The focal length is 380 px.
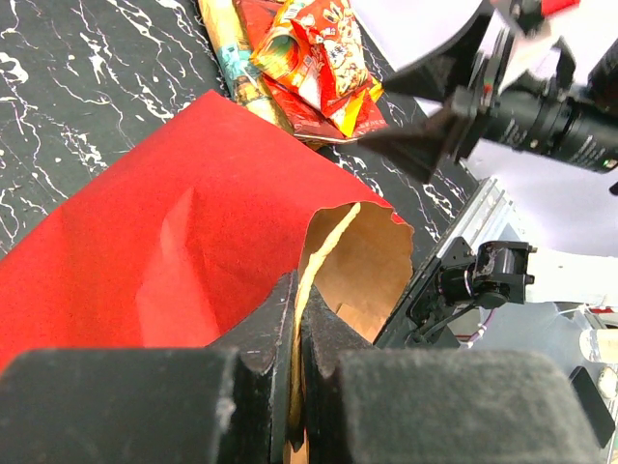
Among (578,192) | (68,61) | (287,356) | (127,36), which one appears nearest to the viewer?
(287,356)

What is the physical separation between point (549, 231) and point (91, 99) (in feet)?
2.720

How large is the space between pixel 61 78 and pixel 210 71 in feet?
0.580

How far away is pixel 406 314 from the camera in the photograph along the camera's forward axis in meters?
0.575

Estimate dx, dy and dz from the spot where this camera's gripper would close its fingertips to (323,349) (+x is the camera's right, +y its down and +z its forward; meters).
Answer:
(0.006, 0.004, -0.073)

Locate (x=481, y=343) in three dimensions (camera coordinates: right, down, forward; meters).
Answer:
(0.307, 0.187, 0.644)

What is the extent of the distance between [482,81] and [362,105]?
299 mm

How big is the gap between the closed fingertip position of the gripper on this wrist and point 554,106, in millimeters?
264

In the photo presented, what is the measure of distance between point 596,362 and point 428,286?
1.704ft

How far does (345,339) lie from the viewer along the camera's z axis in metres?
0.083

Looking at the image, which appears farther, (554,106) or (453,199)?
(453,199)

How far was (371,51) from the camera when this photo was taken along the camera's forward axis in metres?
0.680

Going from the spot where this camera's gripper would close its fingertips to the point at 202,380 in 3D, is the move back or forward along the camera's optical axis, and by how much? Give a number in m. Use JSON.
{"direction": "back", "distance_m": 0.118}

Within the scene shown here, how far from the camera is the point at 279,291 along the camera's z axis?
12.2cm

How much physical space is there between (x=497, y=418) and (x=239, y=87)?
0.508 meters

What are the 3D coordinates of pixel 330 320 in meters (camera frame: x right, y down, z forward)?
(0.007, 0.022, 0.096)

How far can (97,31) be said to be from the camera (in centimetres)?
44.2

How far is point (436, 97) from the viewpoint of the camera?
378 mm

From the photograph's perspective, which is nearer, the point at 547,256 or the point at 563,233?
the point at 547,256

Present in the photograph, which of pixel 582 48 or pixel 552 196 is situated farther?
pixel 552 196

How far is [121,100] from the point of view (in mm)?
437

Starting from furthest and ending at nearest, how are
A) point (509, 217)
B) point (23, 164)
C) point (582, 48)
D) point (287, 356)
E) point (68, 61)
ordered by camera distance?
point (509, 217), point (582, 48), point (68, 61), point (23, 164), point (287, 356)

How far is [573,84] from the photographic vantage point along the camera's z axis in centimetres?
28.3

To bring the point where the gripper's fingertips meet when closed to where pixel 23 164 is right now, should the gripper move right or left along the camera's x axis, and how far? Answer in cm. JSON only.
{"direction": "left", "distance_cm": 27.7}

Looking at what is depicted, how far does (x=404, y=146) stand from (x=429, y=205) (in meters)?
0.353

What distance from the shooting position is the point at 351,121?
52.9 cm

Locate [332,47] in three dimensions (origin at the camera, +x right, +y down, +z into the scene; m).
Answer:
(0.038, -0.230, 0.464)
